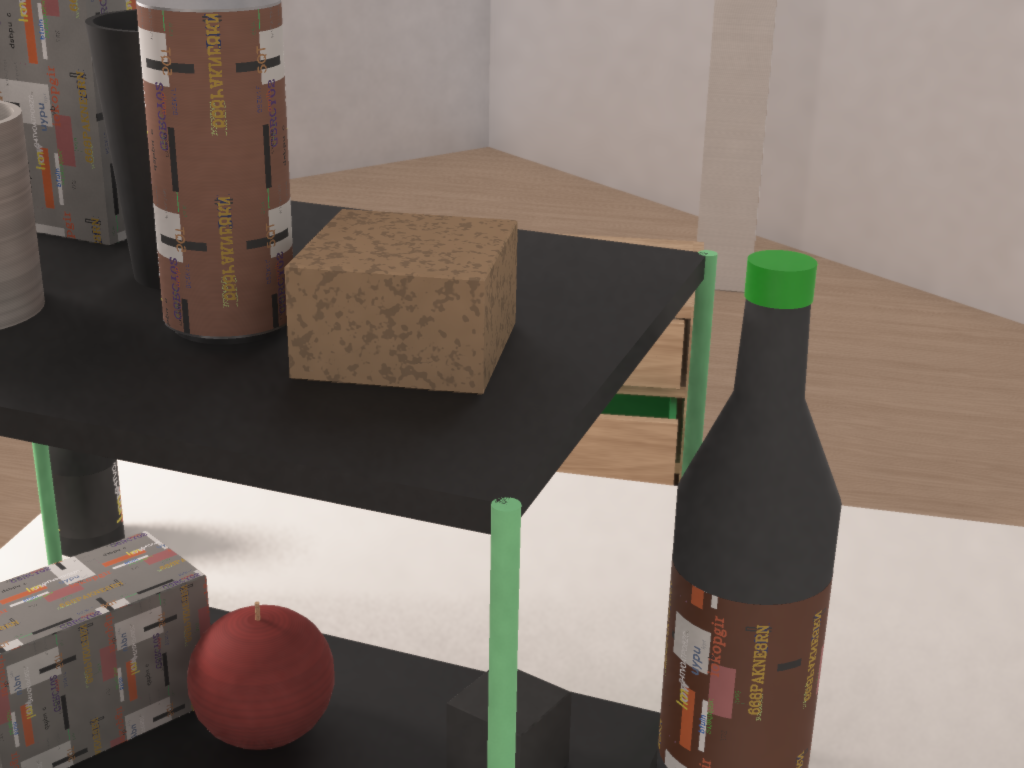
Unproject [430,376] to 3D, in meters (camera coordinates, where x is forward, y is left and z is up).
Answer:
(0.508, 0.030, 0.003)

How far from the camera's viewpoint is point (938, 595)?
921mm

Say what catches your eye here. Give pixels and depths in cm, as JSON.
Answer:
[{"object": "box", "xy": [402, 301], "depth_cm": 49.8}, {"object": "cube", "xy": [533, 724], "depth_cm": 69.2}]

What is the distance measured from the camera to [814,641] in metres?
0.649

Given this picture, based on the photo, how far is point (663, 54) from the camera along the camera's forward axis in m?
3.873

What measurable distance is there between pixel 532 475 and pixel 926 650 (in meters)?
0.499

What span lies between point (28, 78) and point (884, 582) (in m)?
0.622

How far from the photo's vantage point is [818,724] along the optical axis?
0.791m

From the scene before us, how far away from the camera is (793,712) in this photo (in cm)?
65.7

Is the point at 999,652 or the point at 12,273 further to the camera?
the point at 999,652

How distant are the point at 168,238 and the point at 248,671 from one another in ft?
0.871

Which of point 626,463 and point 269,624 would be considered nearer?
point 269,624

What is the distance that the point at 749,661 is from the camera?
64.0cm

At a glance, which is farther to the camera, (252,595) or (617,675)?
(252,595)

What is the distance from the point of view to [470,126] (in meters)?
4.549

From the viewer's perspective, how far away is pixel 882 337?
10.041ft

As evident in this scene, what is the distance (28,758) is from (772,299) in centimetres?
43.9

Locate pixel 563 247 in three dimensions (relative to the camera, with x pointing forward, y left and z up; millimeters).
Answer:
(674, -25, 66)
